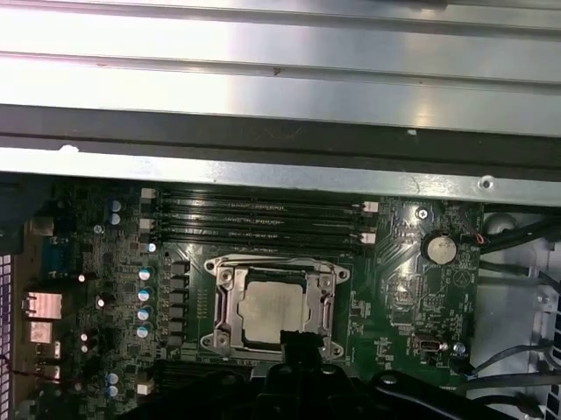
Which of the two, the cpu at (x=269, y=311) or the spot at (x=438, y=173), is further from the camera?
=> cpu at (x=269, y=311)
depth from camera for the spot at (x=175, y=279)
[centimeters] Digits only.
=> 24.6
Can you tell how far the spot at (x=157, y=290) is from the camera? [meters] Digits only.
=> 0.253
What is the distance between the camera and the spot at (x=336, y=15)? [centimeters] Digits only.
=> 26.4
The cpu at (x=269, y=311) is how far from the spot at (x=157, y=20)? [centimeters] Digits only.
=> 23.6
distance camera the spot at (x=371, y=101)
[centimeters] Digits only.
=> 26.8
